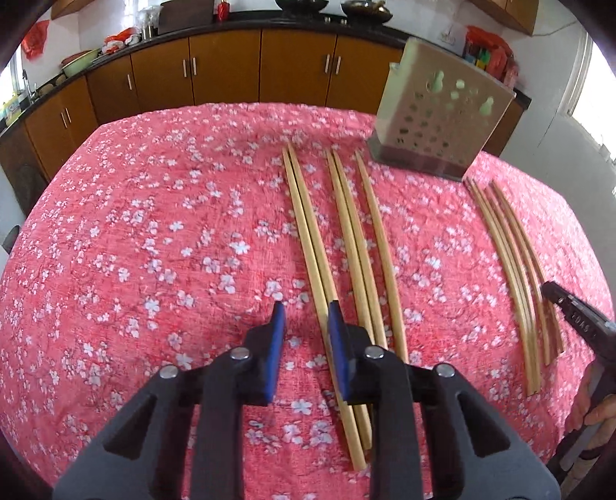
[request] Let me know the depth of the spot at pixel (382,206).
a) 0.20 metres
b) 0.10 metres
[reply] a
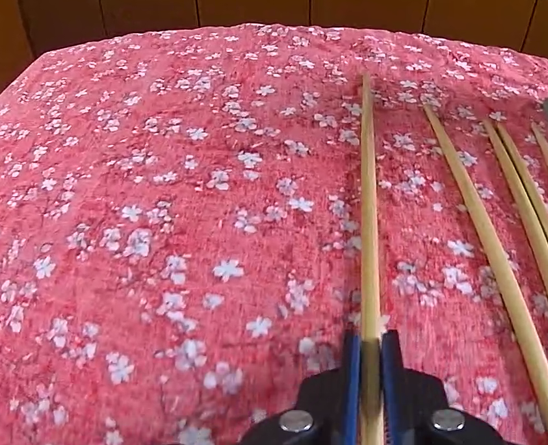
[request] Let me know the depth of the spot at pixel (136,36).
a) 0.04 metres
b) 0.07 metres
c) 0.33 metres
d) 0.16 metres
[reply] c
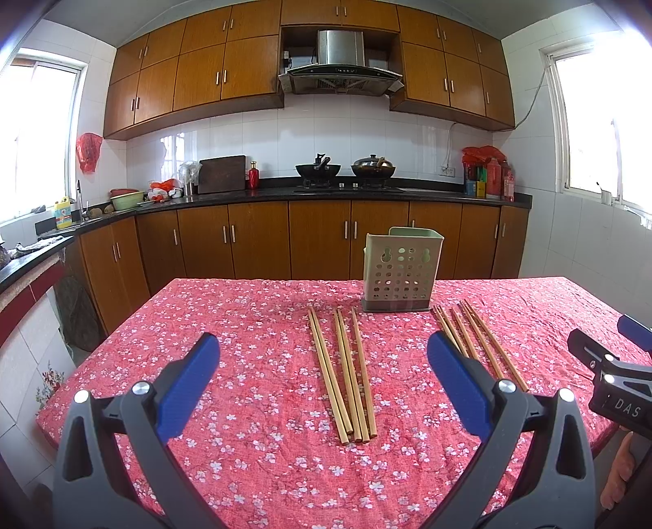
[request] Let me know the depth of the spot at pixel (157,127).
a) 3.16 metres
b) 1.62 metres
c) 0.42 metres
d) 0.83 metres
[reply] b
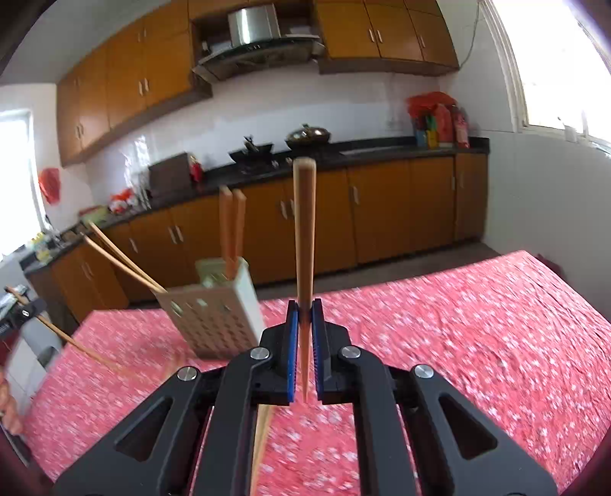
[request] Let me know the depth of the spot at pixel (277,208).
a) 1.39 metres
b) 2.87 metres
[reply] a
